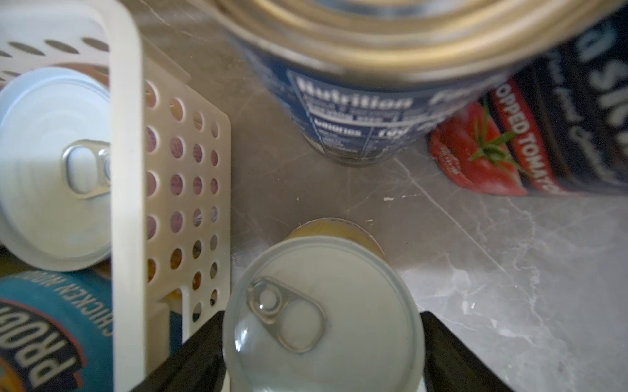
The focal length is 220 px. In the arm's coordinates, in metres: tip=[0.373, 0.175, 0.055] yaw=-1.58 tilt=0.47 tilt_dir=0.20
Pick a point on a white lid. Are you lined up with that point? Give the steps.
White lid: at (323, 327)
Going straight down, the gripper lands at: (320, 323)
Gap right in the image ≈ 0.003 m
Gap up in the image ≈ 0.006 m
Image right, in the arm's axes = (cos(yaw), sin(yaw)) = (cos(-1.58), sin(-1.58)) = (-0.009, -1.000)
Image up, in the arm's axes = (-sin(yaw), cos(yaw)) = (1.000, -0.009)
Move = gap right × image right + gap up × image up = 0.003 × (-0.009, -1.000) + 0.006 × (1.000, -0.009) = (0.006, -0.003) m
Goal = tip + move = (0.373, 0.175) + (0.006, -0.003) = (0.379, 0.172) m
Length of the move = √(0.006² + (-0.003)²) = 0.007 m
Lined up (within 0.02 m)? 0.007 < 0.02, so yes
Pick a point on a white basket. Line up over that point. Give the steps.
White basket: at (81, 33)
Going straight down, the gripper lands at: (320, 323)
Gap right in the image ≈ -0.079 m
Gap up in the image ≈ 0.101 m
Image right, in the arm's axes = (cos(yaw), sin(yaw)) = (cos(-1.58), sin(-1.58)) = (-0.009, -1.000)
Image up, in the arm's axes = (-sin(yaw), cos(yaw)) = (1.000, -0.009)
Move = gap right × image right + gap up × image up = -0.079 × (-0.009, -1.000) + 0.101 × (1.000, -0.009) = (0.102, 0.078) m
Goal = tip + move = (0.373, 0.175) + (0.102, 0.078) = (0.475, 0.253) m
Length of the move = √(0.102² + 0.078²) = 0.128 m
Already lined up (within 0.02 m)? 0.128 ≥ 0.02, so no
